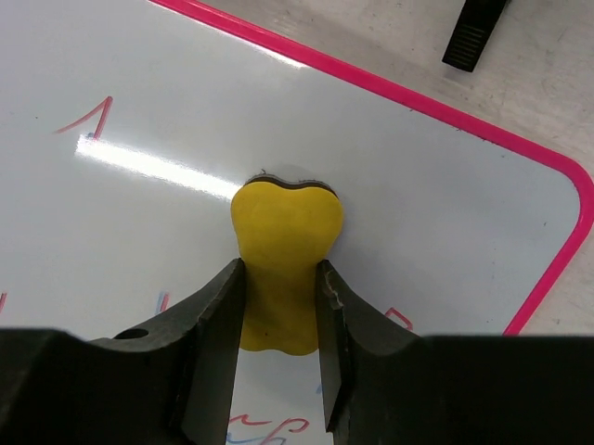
Looking through the camera, the yellow eraser at pixel (283, 264) is about 13.6 centimeters away.
For the spot at (536, 127) versus the spot at (273, 366), closer to the camera is the spot at (536, 127).
From the viewpoint of this photo, the spot at (435, 134) is 15.4 centimeters away.
In camera coordinates, the spot at (570, 171) has a depth of 14.4 centimeters.
The depth at the spot at (532, 290) is 15.7 centimeters.
As far as I can tell, the spot at (499, 197) is 15.6 centimeters from the camera.
